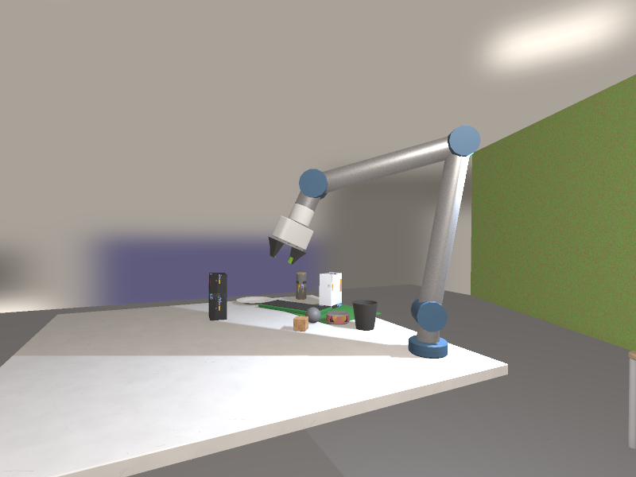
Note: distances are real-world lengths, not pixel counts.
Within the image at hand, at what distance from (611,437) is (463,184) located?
5.922 ft

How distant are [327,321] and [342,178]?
0.556 metres

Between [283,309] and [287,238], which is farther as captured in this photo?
[283,309]

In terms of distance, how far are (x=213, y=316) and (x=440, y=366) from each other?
81.4 centimetres

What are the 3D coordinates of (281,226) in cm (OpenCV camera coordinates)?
(-9.8, -3.3, 93.5)

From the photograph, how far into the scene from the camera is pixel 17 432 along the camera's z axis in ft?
1.797

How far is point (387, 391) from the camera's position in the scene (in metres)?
0.704

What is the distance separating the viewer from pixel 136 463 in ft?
1.613

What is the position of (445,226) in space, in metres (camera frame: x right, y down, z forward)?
(0.338, -0.031, 0.912)

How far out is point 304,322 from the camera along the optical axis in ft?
3.740

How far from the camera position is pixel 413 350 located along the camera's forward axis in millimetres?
924

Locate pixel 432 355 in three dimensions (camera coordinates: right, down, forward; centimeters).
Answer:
(29.7, 30.5, 89.5)

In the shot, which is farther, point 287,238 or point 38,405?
point 287,238

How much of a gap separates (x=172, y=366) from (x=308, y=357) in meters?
0.330

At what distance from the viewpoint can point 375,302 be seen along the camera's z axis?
1.205 meters

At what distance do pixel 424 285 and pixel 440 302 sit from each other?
59 millimetres

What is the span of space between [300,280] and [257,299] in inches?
9.15

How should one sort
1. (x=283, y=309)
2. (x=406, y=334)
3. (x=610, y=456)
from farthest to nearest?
1. (x=610, y=456)
2. (x=283, y=309)
3. (x=406, y=334)

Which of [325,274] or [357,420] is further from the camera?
[357,420]

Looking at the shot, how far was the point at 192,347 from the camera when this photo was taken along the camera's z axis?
96.7 centimetres

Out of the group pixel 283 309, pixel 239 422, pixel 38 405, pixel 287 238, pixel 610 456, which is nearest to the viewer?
pixel 239 422

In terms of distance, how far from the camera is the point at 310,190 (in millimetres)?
948

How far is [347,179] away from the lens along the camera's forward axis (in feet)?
3.116
